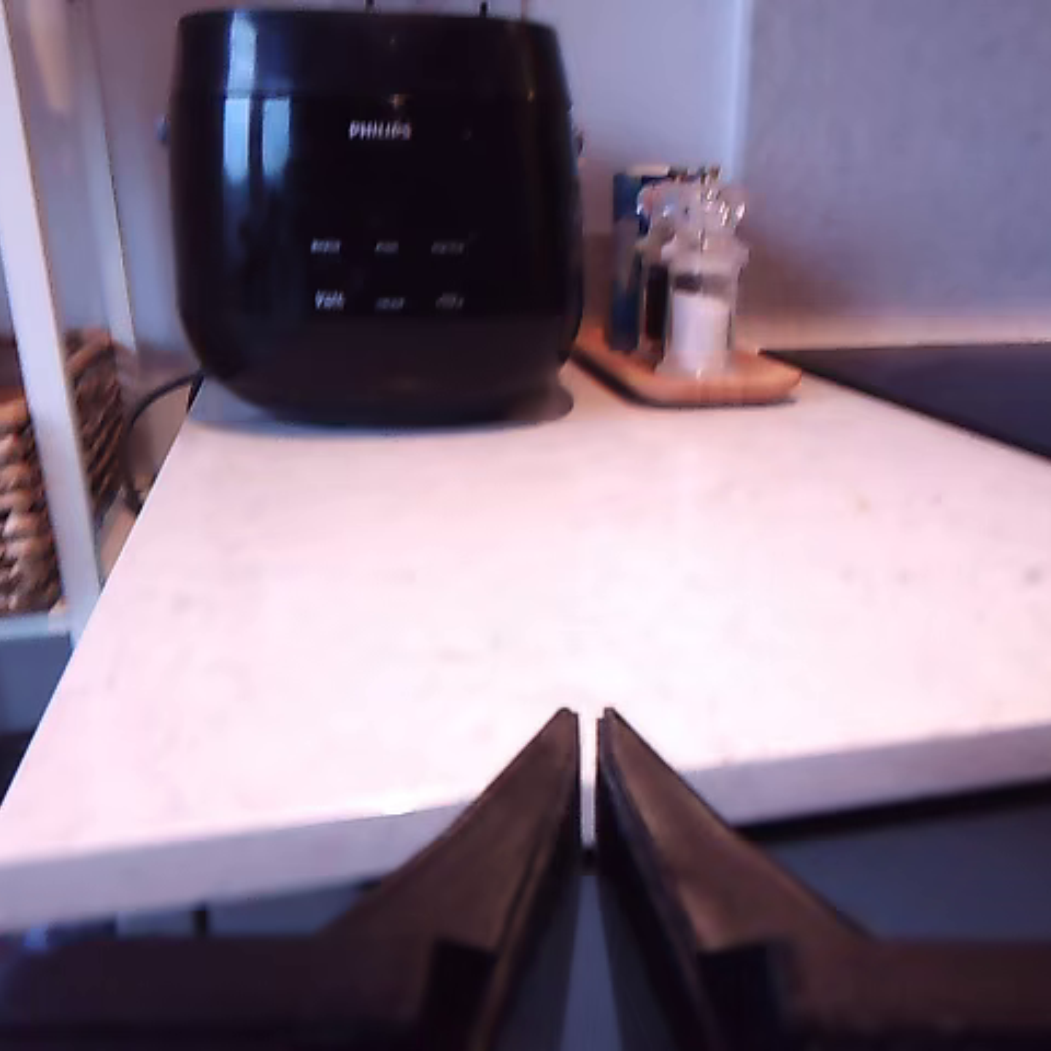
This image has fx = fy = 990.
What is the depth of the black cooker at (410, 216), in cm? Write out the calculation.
Physical size ≈ 22.0 cm
Edges: (171, 216), (581, 216)
Size in pixels = 581 − 171 = 410 px
Distance = focal length × physical size ÷ size in pixels = 990 × 22.0 ÷ 410 = 53.1 cm
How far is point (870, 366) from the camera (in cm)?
77.9
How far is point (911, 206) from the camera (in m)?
0.924
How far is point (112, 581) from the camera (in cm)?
35.8
